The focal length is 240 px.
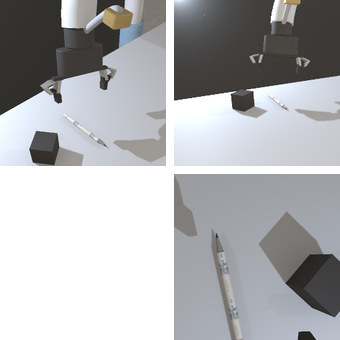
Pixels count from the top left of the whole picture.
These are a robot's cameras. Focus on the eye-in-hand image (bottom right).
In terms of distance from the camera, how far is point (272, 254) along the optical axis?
286 millimetres

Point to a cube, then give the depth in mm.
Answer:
(324,283), 253 mm

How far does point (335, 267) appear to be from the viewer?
0.841ft

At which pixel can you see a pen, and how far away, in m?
(229, 296), 0.263 m

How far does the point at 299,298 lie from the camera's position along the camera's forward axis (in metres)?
0.30

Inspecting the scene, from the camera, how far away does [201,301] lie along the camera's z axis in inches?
10.36

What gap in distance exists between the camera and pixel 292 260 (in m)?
0.29

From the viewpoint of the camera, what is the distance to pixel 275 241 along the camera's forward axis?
287mm
